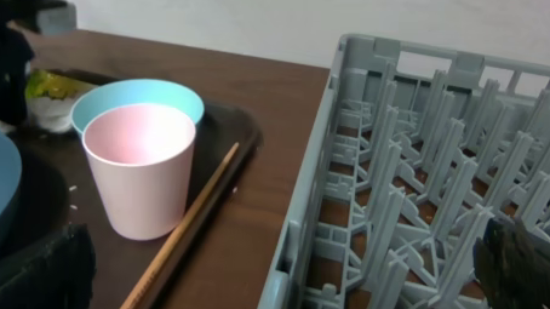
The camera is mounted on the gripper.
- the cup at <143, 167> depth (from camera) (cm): 23.8
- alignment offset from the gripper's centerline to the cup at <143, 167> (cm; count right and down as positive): [-8.3, 5.9]
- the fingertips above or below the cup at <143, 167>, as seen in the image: below
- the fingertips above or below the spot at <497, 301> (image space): above
